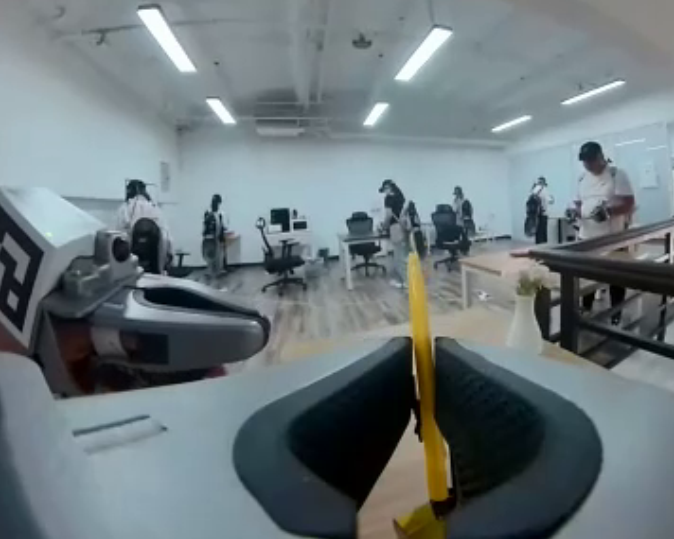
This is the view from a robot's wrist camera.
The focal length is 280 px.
Operator: For my depth test, please say which of the point at (347,139) and the point at (521,284) is the farther object. Answer in JSON.
Robot: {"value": "point at (347,139)"}
Operator: At what distance from the camera does the point at (548,140) appear? Use feet. Answer in JSON.
Robot: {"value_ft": 14.7}
Operator: Can you see whether the point at (158,163) or the point at (264,76) is farther from the camera? Answer in JSON.
Robot: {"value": "point at (158,163)"}
Operator: What depth would a depth sensor at the camera report for the point at (194,52)? Use feet. Answer in JSON.
Robot: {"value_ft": 10.3}
